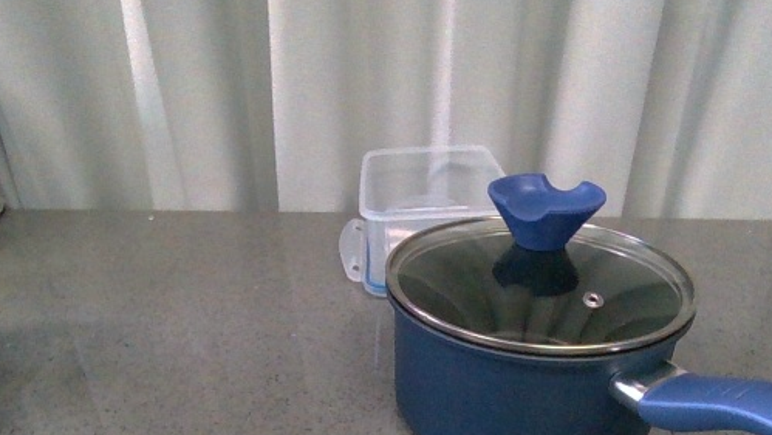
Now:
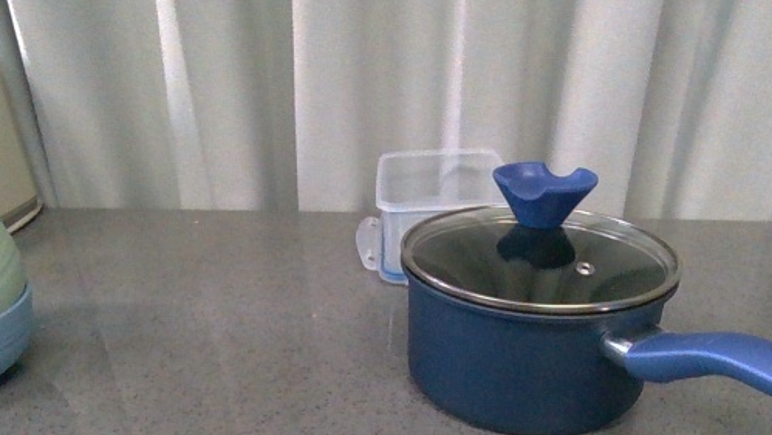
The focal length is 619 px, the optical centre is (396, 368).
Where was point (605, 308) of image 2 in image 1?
[616, 349]
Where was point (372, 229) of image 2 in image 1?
[356, 234]
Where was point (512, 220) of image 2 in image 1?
[508, 235]
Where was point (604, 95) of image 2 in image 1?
[603, 88]
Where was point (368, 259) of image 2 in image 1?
[353, 268]
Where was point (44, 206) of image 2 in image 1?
[5, 208]
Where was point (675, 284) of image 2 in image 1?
[691, 316]
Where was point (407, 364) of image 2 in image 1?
[394, 395]
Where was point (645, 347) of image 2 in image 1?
[661, 395]
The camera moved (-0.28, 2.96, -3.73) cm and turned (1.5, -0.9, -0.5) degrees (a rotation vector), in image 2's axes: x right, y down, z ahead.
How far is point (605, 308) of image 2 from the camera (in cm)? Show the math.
Match in image 1: (616, 349)
Lens distortion: small
Without the rotation = (616, 349) rotated by (-1.5, 0.9, 0.5) degrees = (627, 367)
Disparity in y = 367 - 308 = 59 px
Pixels from centre = 367 - 368 = -1 px
Depth = (focal length * move down - pixels from centre * move ahead) / disparity = (619 * 2.96 - (-1) * (-3.73)) / 59 = (1832.24 - 3.73) / 59 = 1828.51 / 59 = 31.0 cm
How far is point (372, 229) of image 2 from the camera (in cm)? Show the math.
Match in image 1: (356, 234)
Lens distortion: small
Without the rotation = (356, 234) rotated by (-1.5, 0.9, 0.5) degrees = (367, 251)
Disparity in y = 251 - 229 = 22 px
Pixels from centre = 251 - 368 = -117 px
Depth = (focal length * move down - pixels from centre * move ahead) / disparity = (619 * 2.96 - (-117) * (-3.73)) / 22 = (1832.24 - 436.41) / 22 = 1395.83 / 22 = 63.4 cm
